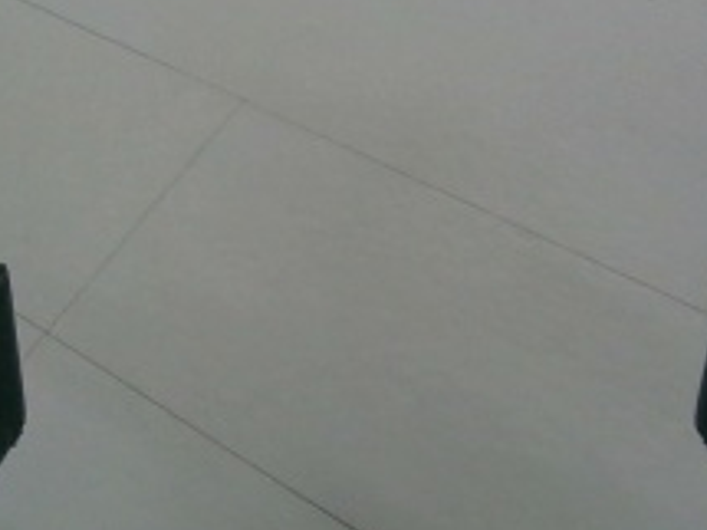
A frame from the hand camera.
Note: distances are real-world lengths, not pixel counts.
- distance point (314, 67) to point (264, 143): 0.03 meters.
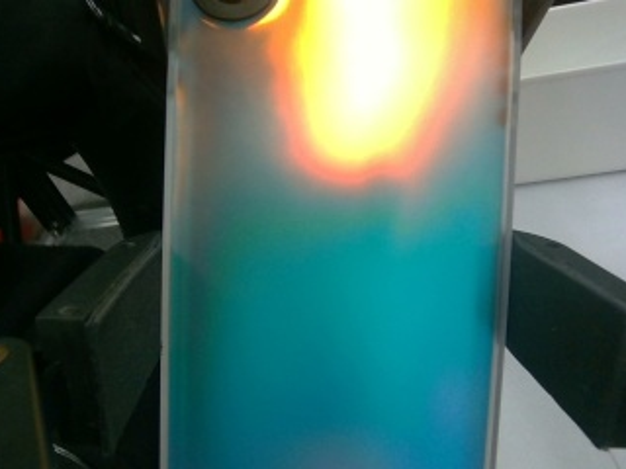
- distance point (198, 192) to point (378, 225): 0.03 meters.
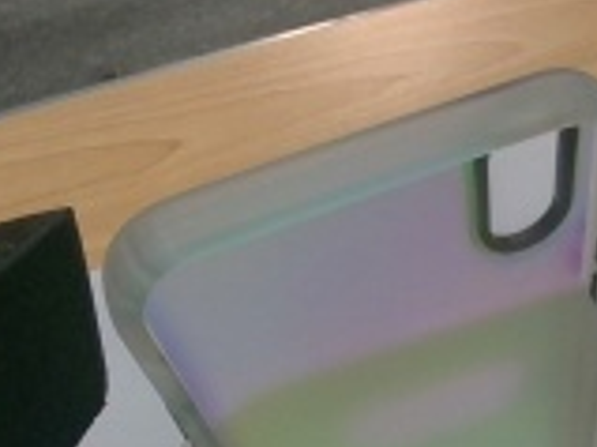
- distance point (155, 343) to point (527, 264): 0.07 meters.
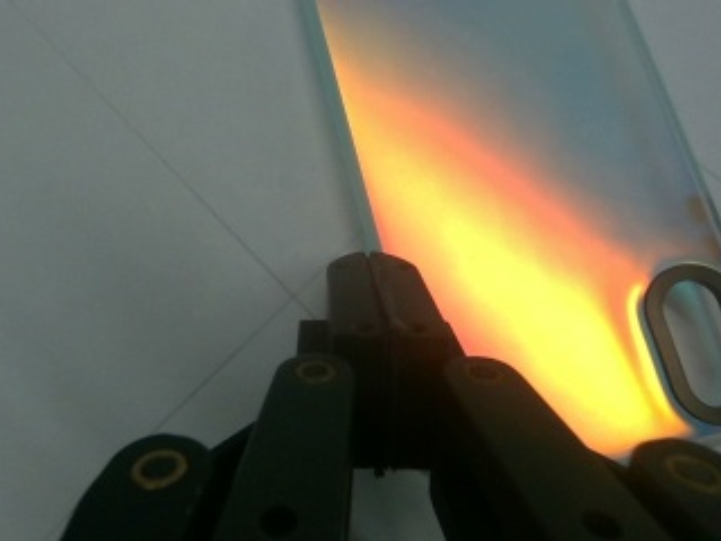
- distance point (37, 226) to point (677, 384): 0.17 meters.
